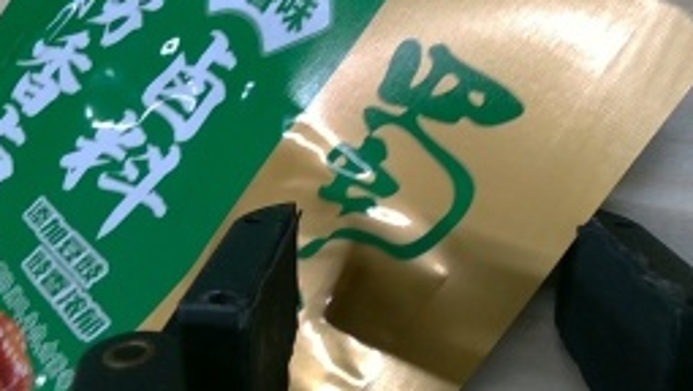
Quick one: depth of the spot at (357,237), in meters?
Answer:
0.113m
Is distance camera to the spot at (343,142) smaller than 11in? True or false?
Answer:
true
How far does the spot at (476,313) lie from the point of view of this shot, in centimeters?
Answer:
10.3cm
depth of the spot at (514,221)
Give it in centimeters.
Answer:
10.5cm
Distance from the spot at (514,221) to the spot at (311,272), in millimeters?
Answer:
40mm
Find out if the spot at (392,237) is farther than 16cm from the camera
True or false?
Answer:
false
